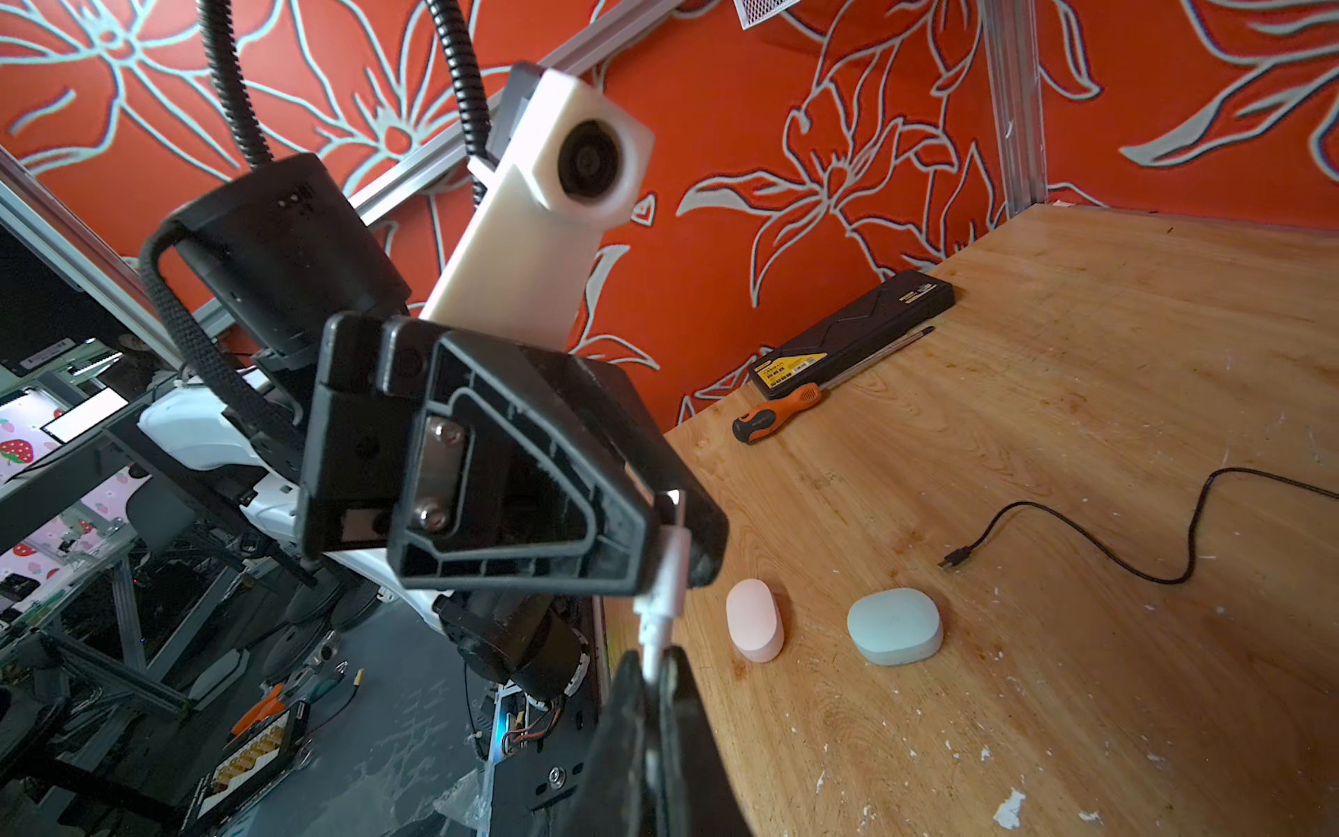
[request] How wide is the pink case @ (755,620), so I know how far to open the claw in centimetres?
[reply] Around 4.2 centimetres, I'd say.
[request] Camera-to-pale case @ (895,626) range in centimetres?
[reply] The pale case @ (895,626) sits about 32.1 centimetres away.
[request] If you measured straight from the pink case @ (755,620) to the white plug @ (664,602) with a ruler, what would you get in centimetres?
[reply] I get 31.5 centimetres.
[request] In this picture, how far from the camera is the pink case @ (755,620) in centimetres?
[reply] 37.3 centimetres, roughly.
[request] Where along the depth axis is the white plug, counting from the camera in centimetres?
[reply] Depth: 9.3 centimetres.
